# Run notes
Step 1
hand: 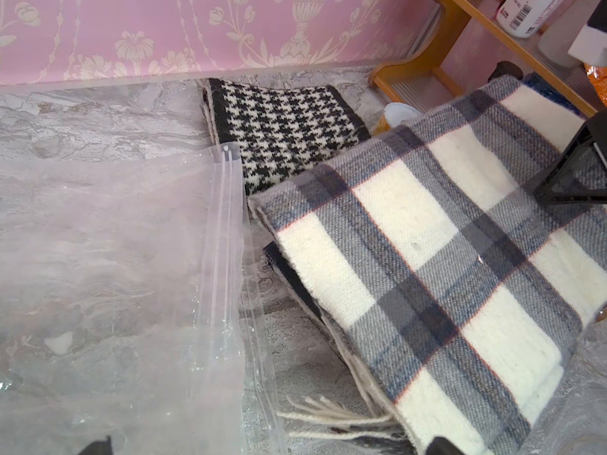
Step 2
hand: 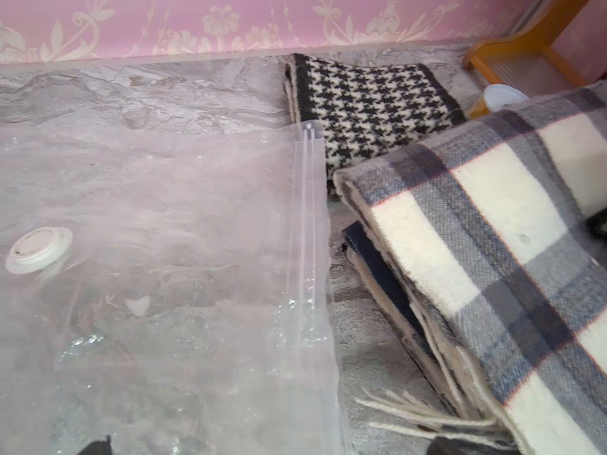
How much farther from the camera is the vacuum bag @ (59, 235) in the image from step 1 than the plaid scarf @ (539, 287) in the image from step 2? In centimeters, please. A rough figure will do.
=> 9
